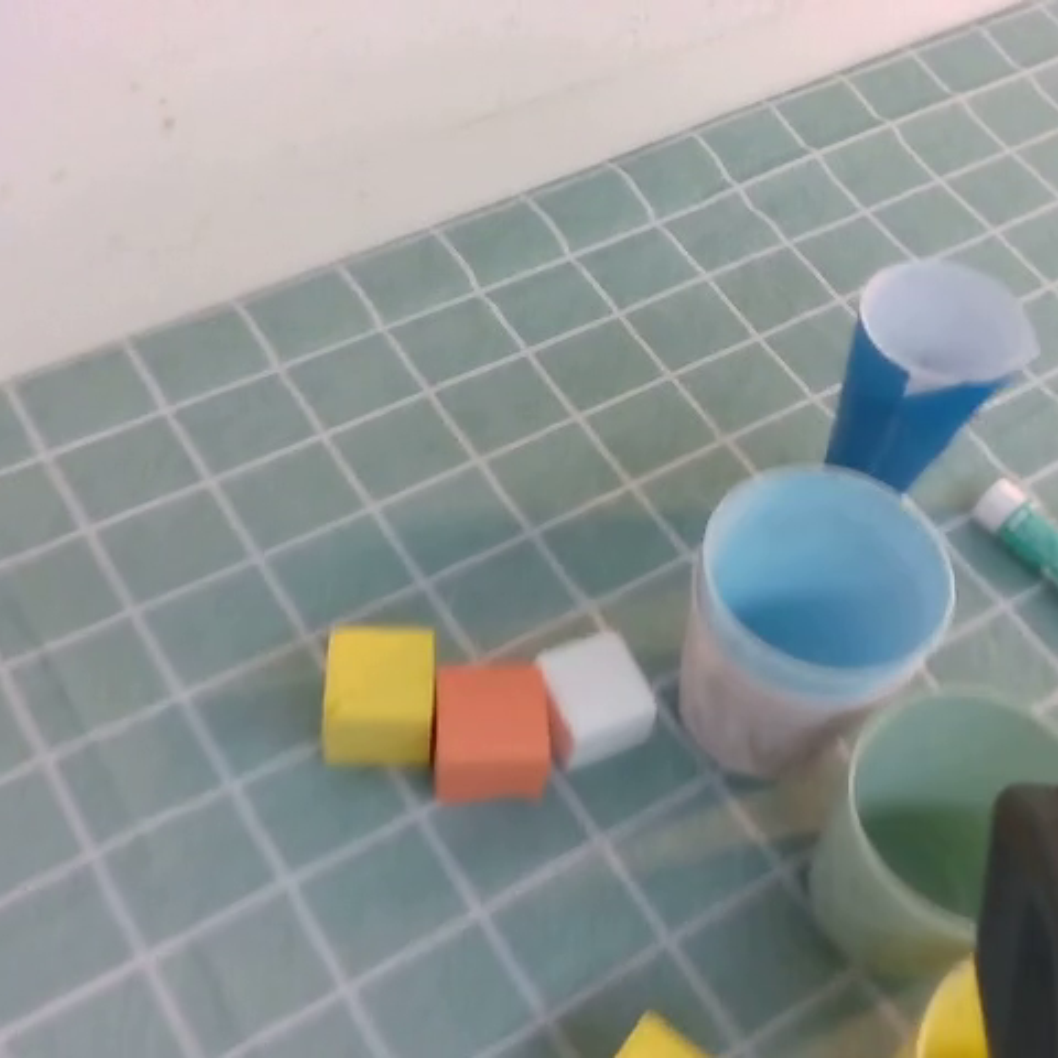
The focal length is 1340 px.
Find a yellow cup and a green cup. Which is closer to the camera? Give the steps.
Yellow cup: at (951, 1026), depth: about 37.4 cm
Green cup: at (902, 847), depth: about 46.5 cm
Comparison: 37.4 < 46.5
Closer to the camera: yellow cup
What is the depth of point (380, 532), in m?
0.52
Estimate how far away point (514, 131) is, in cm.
60.5
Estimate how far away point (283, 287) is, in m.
0.58
